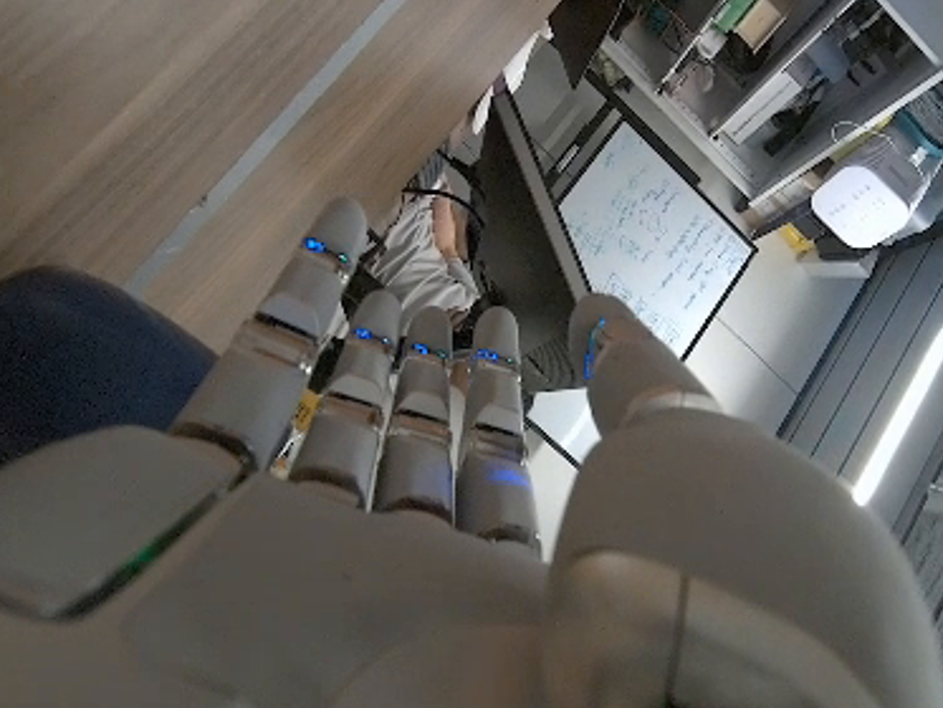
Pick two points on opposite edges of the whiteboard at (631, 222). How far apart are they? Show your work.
Physical span ≈ 75.2 cm
Endpoints: (578, 181), (724, 294)
Apparent span = √((724 - 578)² + (294 - 181)²) = 185 px
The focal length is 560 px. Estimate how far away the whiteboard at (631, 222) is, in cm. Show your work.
Distance = focal length · physical span / apparent span = 560 · 75.2 / 185 = 227.6 cm
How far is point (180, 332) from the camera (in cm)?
23.3
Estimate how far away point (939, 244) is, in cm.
253.4
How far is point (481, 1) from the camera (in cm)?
42.8
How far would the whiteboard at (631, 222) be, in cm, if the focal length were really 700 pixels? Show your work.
Distance = focal length · physical span / apparent span = 700 · 75.2 / 185 = 284.5 cm
